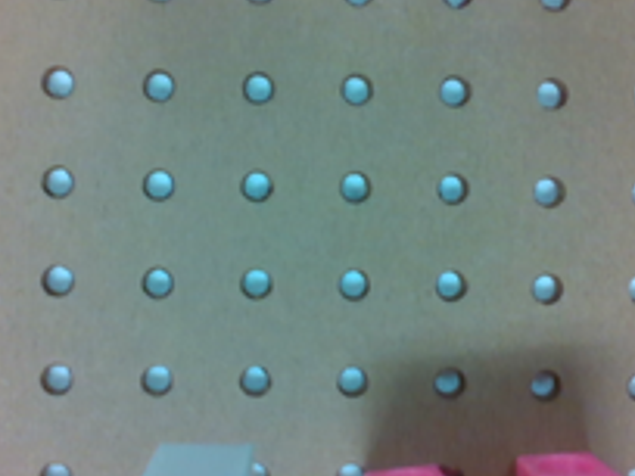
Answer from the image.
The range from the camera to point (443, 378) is 24.4 cm.
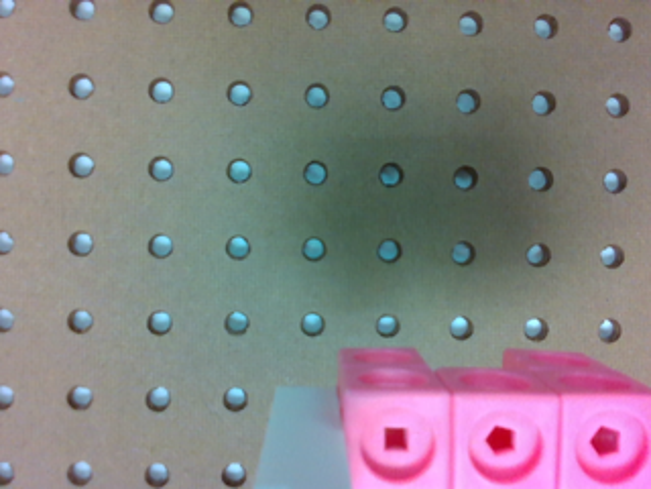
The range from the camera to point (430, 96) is 20.2 cm.
